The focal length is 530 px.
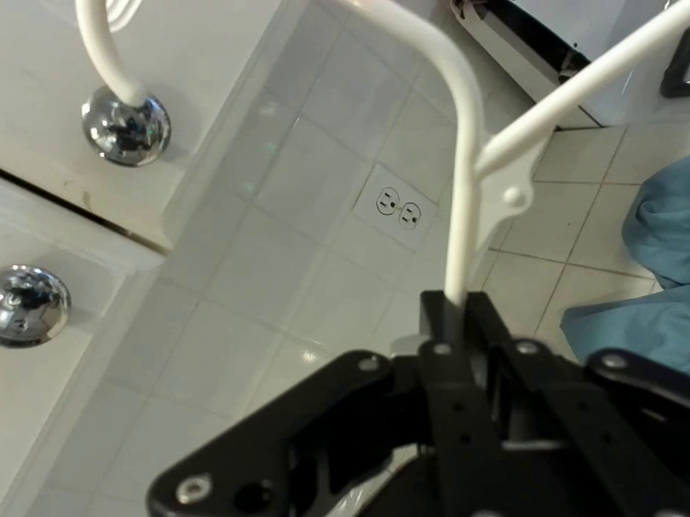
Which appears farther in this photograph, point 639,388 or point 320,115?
point 320,115

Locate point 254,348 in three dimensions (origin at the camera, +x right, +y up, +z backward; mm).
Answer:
(-100, -99, -584)

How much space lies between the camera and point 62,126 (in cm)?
20.6

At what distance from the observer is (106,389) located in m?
0.512

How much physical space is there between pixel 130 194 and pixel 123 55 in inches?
2.16

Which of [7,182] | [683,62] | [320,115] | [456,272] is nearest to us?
[456,272]

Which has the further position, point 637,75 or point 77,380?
point 637,75

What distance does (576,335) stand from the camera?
1.768 ft

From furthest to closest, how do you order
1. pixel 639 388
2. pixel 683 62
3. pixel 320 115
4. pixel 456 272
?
pixel 683 62
pixel 320 115
pixel 456 272
pixel 639 388

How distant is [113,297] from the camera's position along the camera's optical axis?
225mm

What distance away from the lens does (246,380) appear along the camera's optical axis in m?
0.587

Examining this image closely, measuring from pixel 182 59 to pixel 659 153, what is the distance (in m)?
0.574

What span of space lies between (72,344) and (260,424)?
0.153m

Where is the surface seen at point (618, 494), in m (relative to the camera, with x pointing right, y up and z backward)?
(0.039, -0.034, -0.073)

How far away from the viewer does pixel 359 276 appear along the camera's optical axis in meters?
0.638

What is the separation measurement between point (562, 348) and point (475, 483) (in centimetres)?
55.8

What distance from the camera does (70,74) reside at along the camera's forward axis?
20.5cm

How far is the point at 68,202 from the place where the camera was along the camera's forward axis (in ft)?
0.734

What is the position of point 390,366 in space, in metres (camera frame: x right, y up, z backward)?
(0.010, -0.025, -0.120)

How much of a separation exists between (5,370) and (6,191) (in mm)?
69

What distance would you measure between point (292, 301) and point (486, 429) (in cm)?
51.5

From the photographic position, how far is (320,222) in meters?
0.598
